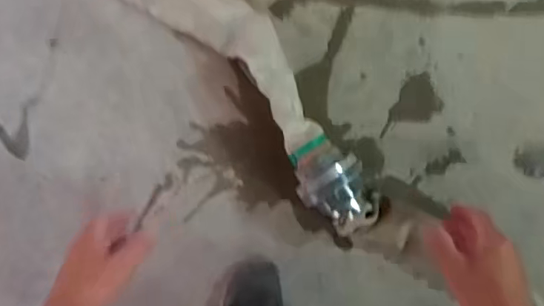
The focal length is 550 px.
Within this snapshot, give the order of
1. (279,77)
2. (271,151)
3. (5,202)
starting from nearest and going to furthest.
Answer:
(279,77)
(271,151)
(5,202)

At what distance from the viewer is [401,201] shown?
890 millimetres

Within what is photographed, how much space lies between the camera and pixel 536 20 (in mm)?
837

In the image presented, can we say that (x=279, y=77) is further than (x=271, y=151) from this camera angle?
No

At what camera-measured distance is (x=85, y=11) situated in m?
0.937

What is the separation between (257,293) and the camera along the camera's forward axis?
90.1cm

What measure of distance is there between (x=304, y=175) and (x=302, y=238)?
0.476 ft

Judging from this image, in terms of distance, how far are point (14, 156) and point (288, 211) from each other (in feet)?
1.612

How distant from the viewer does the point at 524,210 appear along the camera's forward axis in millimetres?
866

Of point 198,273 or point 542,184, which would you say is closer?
point 542,184

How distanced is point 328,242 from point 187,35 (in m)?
0.416

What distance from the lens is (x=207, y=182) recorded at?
95.9 centimetres

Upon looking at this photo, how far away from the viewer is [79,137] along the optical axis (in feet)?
3.239

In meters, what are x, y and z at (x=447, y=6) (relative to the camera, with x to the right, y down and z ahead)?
(0.280, -0.234, 0.860)

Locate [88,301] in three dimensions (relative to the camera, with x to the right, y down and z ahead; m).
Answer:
(-0.172, 0.140, 0.541)

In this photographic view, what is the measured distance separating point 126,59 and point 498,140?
631mm

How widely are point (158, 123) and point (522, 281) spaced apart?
0.657 meters

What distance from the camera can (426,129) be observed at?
0.883m

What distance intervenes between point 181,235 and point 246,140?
203mm

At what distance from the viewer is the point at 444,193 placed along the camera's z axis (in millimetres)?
890

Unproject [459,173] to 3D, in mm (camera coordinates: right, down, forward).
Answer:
(306, 33, 884)

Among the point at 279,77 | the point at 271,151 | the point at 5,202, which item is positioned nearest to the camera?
the point at 279,77
